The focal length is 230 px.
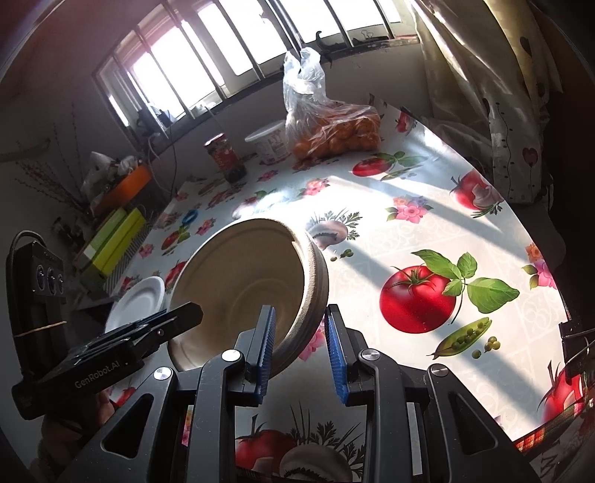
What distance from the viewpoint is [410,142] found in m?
0.349

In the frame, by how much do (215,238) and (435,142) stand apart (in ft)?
1.158

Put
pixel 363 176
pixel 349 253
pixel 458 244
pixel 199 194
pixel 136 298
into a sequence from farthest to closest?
pixel 199 194
pixel 136 298
pixel 363 176
pixel 349 253
pixel 458 244

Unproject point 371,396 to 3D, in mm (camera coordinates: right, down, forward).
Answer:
(26, 49, 65)

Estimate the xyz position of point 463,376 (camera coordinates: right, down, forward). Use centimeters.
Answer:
(11.9, 8.8, 11.3)

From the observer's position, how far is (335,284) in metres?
0.225

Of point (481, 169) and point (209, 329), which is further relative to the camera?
point (481, 169)

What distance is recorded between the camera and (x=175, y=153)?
706 millimetres

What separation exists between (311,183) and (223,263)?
0.258 metres

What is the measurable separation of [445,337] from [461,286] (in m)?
0.050

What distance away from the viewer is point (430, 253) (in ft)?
0.649

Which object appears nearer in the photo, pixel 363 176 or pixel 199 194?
pixel 363 176

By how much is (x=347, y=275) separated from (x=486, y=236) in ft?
0.518

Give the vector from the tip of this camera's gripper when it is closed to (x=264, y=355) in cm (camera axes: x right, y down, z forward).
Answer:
(-1.4, 0.3, -4.8)

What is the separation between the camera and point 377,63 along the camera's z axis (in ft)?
1.506

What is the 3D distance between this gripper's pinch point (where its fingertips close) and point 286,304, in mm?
45

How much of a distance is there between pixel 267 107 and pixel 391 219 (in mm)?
570

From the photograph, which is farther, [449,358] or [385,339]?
[385,339]

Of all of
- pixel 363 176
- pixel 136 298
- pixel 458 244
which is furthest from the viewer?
pixel 136 298

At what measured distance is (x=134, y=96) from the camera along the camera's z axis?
585 millimetres

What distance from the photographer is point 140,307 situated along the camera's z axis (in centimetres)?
34.6

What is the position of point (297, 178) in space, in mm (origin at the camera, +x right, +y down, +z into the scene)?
(0, -145, 431)

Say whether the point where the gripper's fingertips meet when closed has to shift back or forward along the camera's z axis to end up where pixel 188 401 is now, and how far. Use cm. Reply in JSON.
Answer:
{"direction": "back", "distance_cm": 6.7}

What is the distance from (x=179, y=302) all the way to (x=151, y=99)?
90.6cm

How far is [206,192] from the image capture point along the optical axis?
25.91 inches

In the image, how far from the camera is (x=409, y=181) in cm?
28.5

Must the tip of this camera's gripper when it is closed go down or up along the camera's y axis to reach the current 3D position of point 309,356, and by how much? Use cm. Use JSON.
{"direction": "down", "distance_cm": 5.2}
